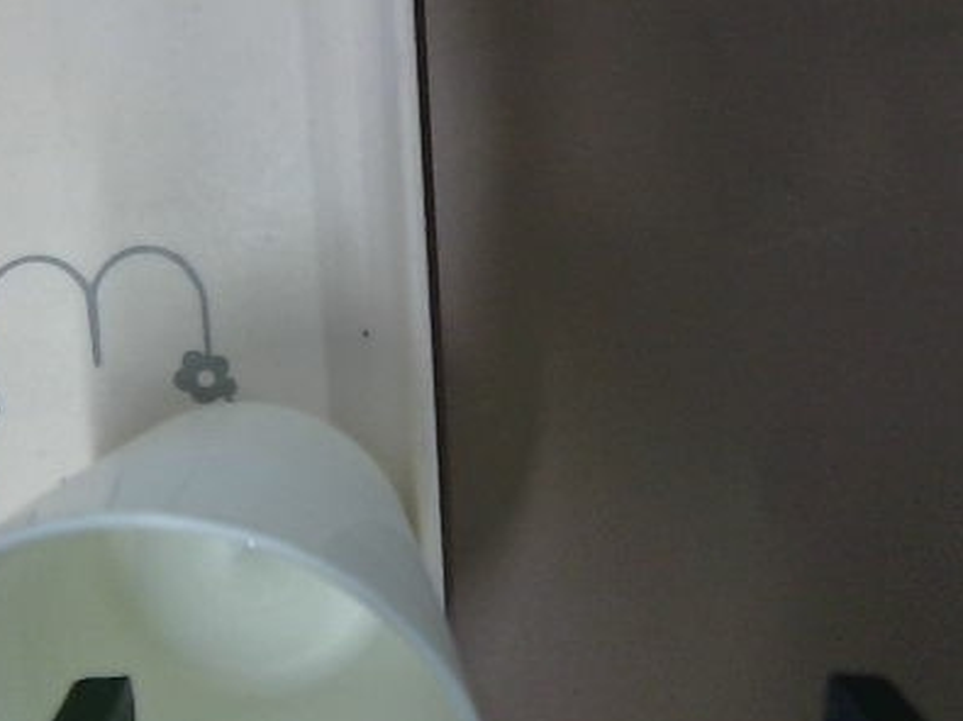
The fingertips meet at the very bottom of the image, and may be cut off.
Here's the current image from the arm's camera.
Input: Ignoring left-right and up-down, how far ahead of the fingers along the approach axis is the cup at pixel <232, 563> in centimeters? Format: JSON
Output: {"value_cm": 4.8}
Input: Relative to my gripper, is the cup at pixel <232, 563> on the left or the right? Format: JSON
Output: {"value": "left"}
Input: Find how much the cup at pixel <232, 563> is above or below the end effector axis, per the wrist camera. Measure in centimeters. Format: JSON Positive means up.
Output: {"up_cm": 0.2}
